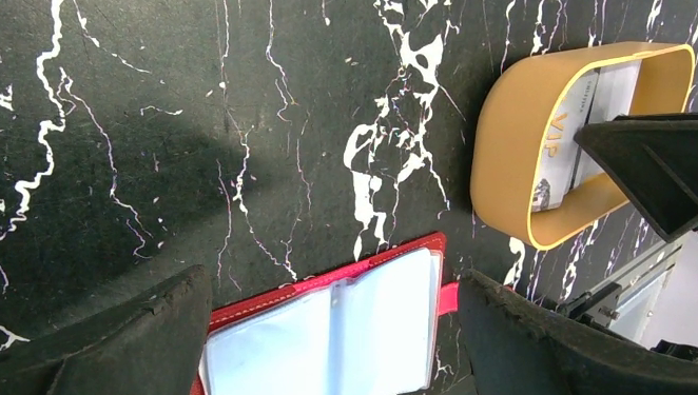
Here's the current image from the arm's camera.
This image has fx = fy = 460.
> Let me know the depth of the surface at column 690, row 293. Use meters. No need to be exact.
0.64 meters.
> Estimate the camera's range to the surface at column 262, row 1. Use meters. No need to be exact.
0.15 meters.
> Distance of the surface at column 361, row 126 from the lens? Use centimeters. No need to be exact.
20 centimeters.
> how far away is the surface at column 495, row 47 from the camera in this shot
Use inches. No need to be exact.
9 inches.
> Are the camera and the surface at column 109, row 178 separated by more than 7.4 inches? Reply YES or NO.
NO.
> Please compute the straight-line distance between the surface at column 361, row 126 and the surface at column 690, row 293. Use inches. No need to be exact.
26 inches.
